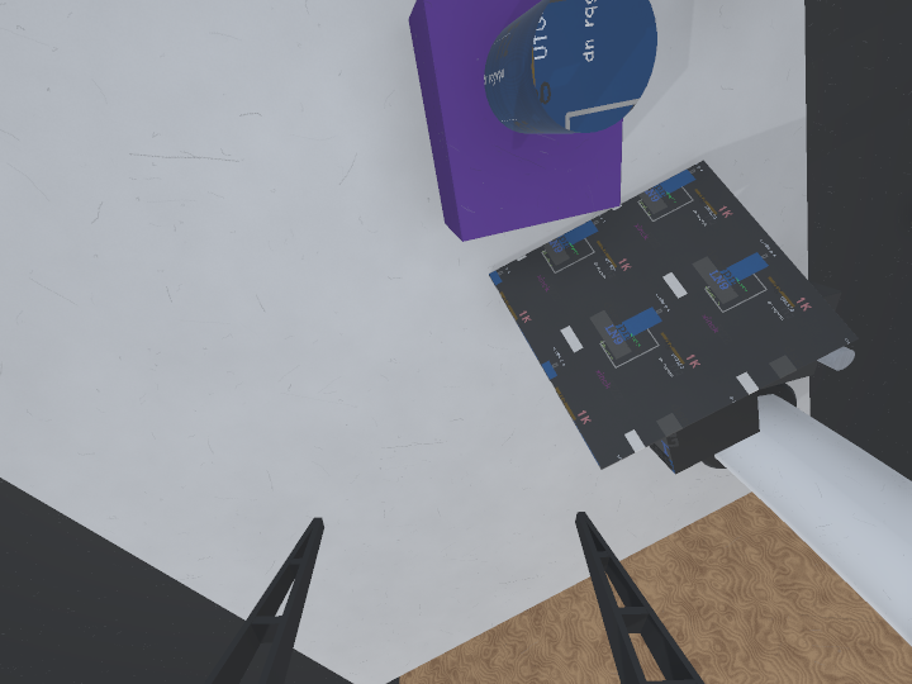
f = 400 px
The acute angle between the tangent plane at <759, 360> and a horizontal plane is 47°.
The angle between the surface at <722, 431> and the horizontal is 0°.
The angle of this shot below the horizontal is 60°.
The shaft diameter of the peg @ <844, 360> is 15 mm.
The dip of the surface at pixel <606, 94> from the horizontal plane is 0°.
